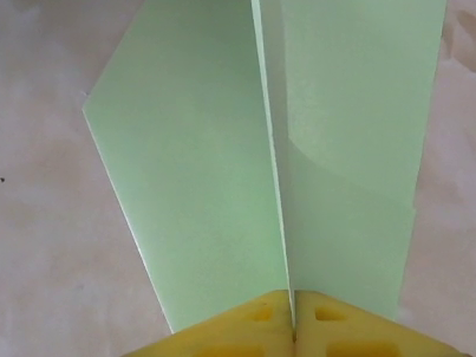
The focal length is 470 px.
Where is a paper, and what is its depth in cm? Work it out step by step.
Pixel: (256, 111)
Opposite edges: (105, 71), (426, 119)
Span in pixels = sqrt((426 - 105)^2 + (119 - 71)^2) = 325 px
True span: about 9.9 cm
Distance from the camera = focal length * true span / span in pixels = 470 * 9.9 / 325 = 14.3 cm
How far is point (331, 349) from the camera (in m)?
0.070
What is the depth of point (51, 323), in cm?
11.1
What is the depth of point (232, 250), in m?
0.118
